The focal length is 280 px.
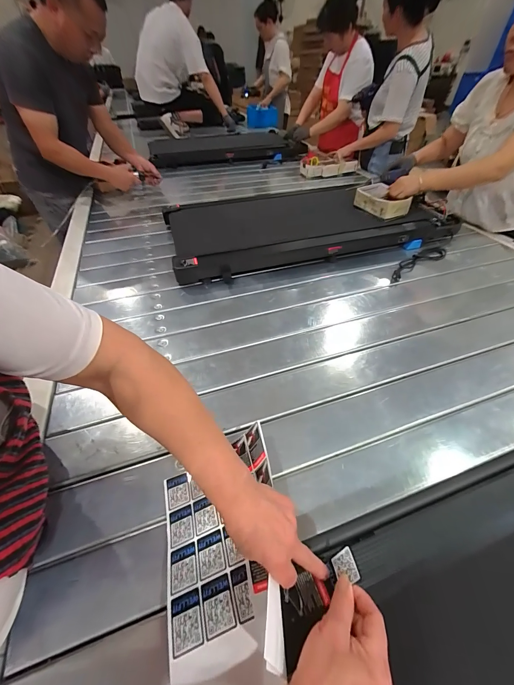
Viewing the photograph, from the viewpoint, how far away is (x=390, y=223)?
3.414ft

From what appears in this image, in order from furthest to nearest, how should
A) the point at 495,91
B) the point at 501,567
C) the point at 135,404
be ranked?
the point at 495,91 > the point at 501,567 > the point at 135,404

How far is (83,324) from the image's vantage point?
236mm

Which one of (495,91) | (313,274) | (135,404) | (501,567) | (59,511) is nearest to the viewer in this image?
(135,404)

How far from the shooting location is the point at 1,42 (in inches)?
36.99

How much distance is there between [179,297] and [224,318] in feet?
0.558

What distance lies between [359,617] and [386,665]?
4.5cm

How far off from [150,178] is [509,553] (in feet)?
5.941

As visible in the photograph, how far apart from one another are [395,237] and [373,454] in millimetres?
807

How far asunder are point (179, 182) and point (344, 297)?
140.6 cm

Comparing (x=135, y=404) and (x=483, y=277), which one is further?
(x=483, y=277)

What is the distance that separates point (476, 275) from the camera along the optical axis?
927 mm

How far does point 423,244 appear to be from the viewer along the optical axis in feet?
3.397

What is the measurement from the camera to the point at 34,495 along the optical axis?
291mm

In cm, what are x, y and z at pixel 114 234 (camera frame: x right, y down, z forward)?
(-59.7, -45.6, 115.7)

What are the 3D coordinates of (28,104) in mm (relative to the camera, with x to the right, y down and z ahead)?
(-848, -885, 1022)

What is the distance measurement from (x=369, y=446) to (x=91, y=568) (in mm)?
465

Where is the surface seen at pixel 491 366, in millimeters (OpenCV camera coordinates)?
(541, 55, 635)

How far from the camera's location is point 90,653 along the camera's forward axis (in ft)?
1.068

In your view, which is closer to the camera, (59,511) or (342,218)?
(59,511)

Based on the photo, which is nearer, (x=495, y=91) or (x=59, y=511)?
(x=59, y=511)

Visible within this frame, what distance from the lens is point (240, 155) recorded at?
1.946 meters

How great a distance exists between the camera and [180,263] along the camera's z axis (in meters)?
0.818
